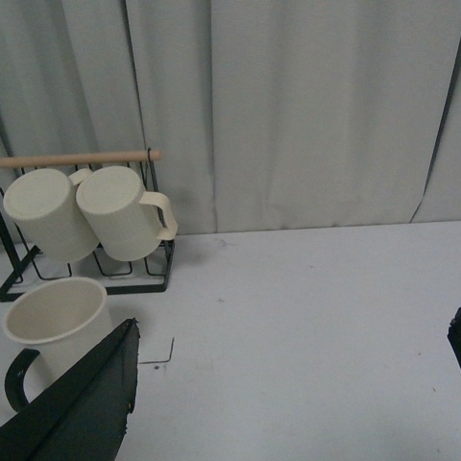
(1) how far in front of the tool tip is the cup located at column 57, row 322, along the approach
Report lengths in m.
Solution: 0.235 m
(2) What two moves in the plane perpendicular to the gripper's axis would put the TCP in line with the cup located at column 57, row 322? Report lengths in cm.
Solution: Left: 21.8 cm, down: 22.1 cm
